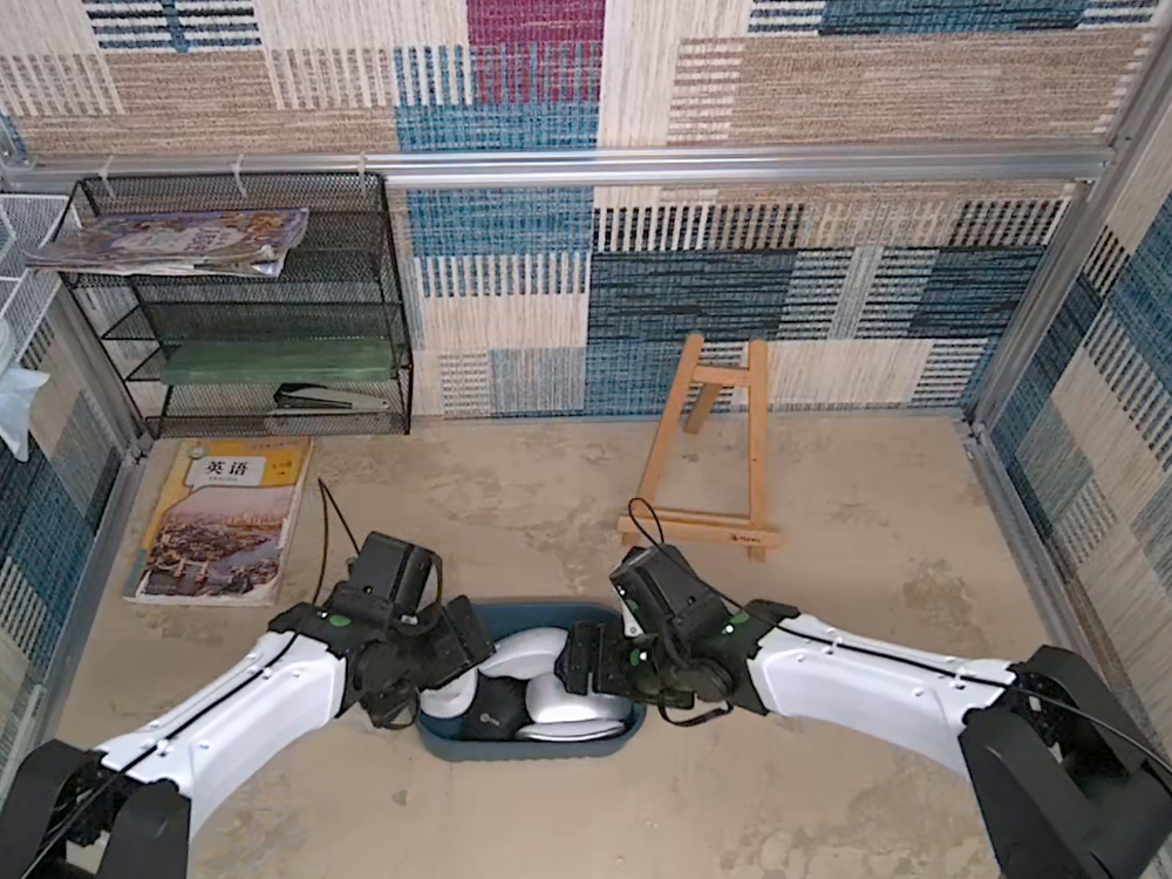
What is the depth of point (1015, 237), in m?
1.055
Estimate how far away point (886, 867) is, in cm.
85.4
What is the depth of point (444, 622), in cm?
81.2
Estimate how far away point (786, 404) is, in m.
1.258
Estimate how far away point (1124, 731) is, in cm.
47.0
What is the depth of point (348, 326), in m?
1.134
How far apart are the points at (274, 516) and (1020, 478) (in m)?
0.980
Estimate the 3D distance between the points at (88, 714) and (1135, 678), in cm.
115.2
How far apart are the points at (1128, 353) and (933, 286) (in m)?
0.232
